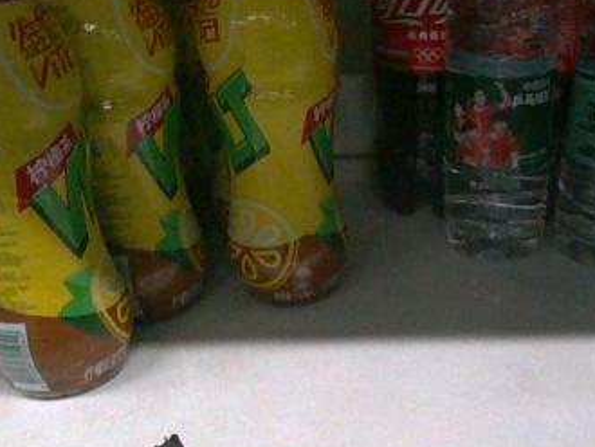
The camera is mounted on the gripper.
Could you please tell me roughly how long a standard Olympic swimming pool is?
50 metres

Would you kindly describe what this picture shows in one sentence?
Several drinks stand on a pale surface, with yellow-labelled ones on the left and a dark drink and clear ones with green labels on the right.

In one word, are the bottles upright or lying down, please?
Upright

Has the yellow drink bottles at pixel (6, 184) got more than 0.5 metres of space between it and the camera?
no

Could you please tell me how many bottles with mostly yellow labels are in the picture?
There are three bottles with mostly yellow labels.

